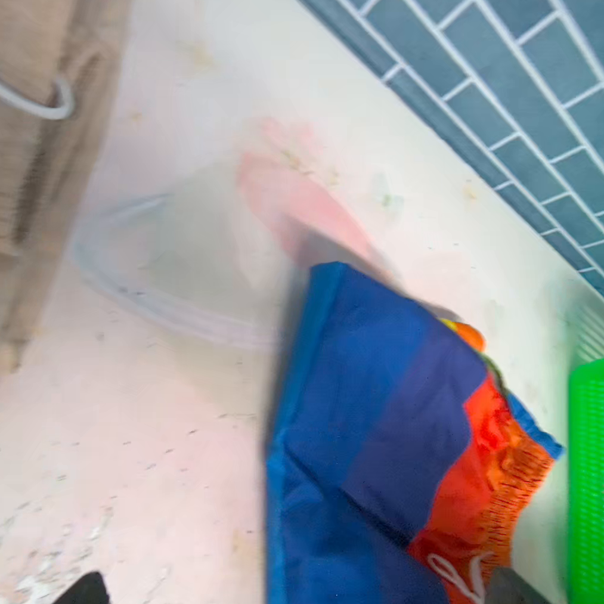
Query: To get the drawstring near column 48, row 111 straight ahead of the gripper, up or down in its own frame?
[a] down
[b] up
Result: b
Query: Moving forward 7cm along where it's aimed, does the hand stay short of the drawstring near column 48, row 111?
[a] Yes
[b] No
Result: a
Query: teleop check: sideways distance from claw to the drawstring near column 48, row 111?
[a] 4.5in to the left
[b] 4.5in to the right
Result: a
